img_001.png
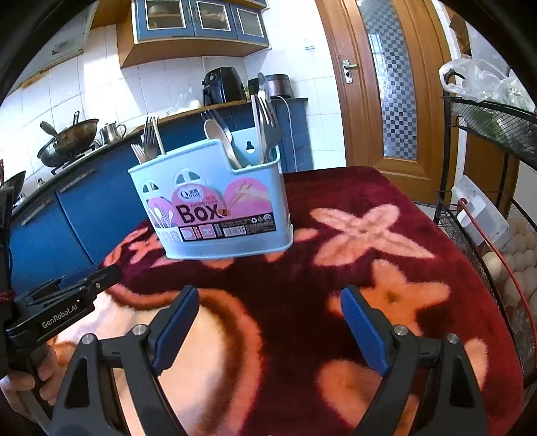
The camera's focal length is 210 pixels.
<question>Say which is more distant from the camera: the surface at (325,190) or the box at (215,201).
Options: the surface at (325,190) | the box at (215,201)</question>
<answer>the surface at (325,190)</answer>
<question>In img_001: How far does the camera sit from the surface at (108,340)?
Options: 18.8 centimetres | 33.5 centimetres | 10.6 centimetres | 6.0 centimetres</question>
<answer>6.0 centimetres</answer>
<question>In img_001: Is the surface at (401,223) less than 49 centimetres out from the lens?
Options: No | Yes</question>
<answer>Yes</answer>
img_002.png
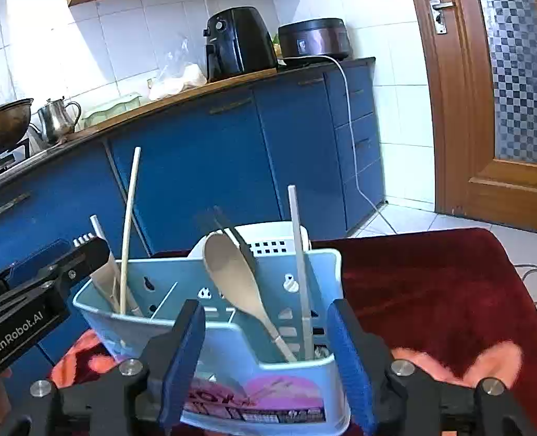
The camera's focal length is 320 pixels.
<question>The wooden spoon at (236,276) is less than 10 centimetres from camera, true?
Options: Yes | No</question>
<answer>No</answer>
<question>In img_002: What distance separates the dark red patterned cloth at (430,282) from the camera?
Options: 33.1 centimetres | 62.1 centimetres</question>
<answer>33.1 centimetres</answer>
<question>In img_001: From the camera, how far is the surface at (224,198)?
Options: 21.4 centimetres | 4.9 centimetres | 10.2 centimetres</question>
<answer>21.4 centimetres</answer>
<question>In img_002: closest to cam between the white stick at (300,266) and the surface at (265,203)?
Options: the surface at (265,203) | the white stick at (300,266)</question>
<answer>the white stick at (300,266)</answer>
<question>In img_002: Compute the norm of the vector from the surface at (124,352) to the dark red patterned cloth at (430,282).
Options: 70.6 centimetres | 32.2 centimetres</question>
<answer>32.2 centimetres</answer>
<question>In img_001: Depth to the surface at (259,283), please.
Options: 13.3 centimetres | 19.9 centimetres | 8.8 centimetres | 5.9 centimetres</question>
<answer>19.9 centimetres</answer>
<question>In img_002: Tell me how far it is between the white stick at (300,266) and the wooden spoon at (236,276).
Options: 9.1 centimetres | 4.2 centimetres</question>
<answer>4.2 centimetres</answer>
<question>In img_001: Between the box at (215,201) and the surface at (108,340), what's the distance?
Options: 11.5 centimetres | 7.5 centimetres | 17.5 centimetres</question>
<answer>17.5 centimetres</answer>
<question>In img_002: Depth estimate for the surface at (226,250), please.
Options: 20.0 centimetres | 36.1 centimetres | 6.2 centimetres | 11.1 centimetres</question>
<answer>20.0 centimetres</answer>
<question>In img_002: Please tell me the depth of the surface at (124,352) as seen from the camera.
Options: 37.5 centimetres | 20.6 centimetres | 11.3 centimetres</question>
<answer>20.6 centimetres</answer>
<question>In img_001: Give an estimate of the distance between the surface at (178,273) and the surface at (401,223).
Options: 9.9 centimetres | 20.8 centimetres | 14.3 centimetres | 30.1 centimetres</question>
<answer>30.1 centimetres</answer>
